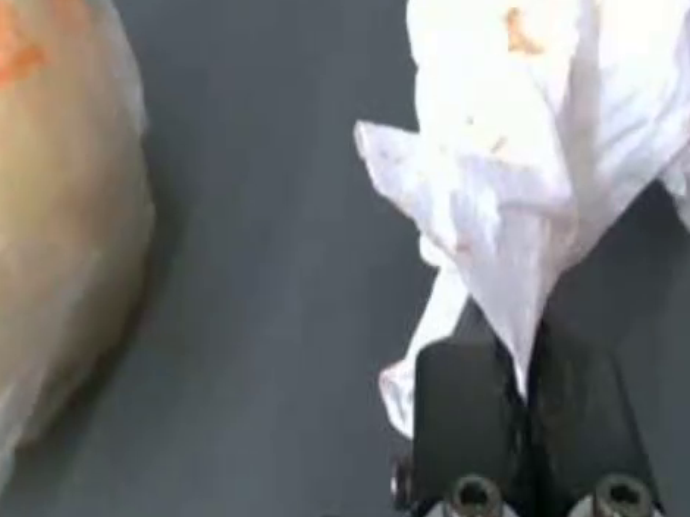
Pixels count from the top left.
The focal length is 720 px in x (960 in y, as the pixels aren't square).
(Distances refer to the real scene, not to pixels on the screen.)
The segment joining the spot at column 110, row 65 and the spot at column 604, row 40 has a length of 100 mm.
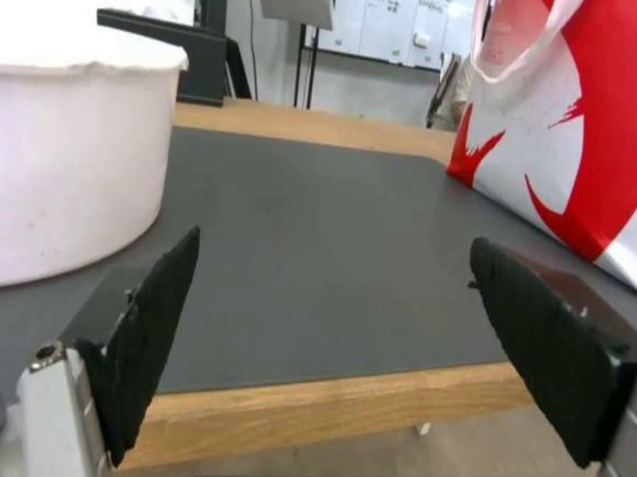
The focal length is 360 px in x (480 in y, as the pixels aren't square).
The segment joining the spot at column 396, row 404 and the spot at column 371, row 59 has a length of 3060 mm.
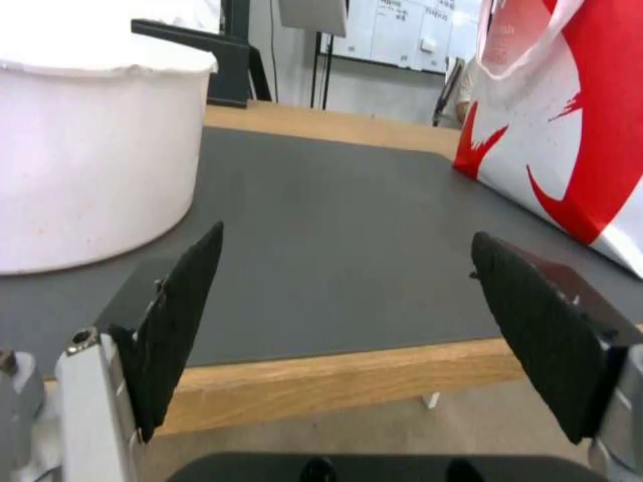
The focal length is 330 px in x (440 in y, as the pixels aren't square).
The segment joining the spot at column 74, row 68 and the spot at column 162, row 112 has a length of 51 mm.
